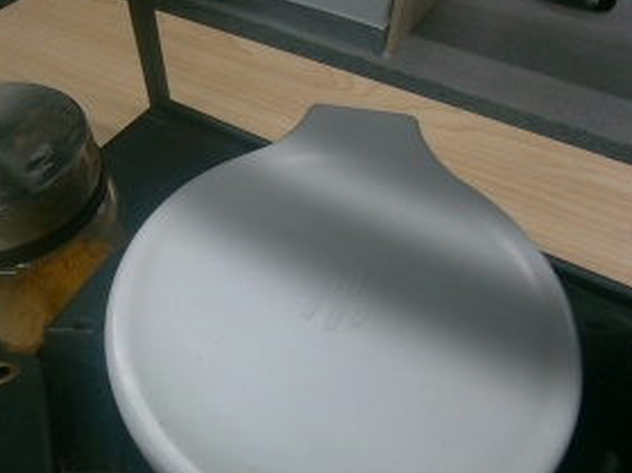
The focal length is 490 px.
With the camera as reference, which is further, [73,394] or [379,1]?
[379,1]

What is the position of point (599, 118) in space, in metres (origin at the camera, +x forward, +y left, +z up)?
(1.430, -0.773, 0.324)

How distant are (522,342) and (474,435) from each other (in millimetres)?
16

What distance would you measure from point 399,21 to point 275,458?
1.645m

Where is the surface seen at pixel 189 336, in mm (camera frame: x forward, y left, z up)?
(69, 18, -14)

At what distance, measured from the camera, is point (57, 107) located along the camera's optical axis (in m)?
0.148

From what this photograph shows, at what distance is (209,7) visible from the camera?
1.647 metres

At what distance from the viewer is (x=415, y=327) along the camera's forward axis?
7.3cm

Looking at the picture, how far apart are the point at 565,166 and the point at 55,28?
41.7cm

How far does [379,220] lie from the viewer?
8.4 centimetres

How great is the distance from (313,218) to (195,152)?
0.240 metres

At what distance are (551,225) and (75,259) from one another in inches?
10.38

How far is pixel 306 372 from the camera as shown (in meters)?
0.067

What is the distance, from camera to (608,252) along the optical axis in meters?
0.293

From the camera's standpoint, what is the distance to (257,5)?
163.7cm

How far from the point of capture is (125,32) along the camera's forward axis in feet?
1.349

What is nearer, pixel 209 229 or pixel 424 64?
pixel 209 229

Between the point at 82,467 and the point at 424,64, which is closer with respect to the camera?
the point at 82,467

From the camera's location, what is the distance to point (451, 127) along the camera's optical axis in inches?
13.88

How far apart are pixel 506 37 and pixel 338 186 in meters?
1.819

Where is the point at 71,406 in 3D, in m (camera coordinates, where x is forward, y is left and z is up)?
(0.069, 0.036, -0.025)
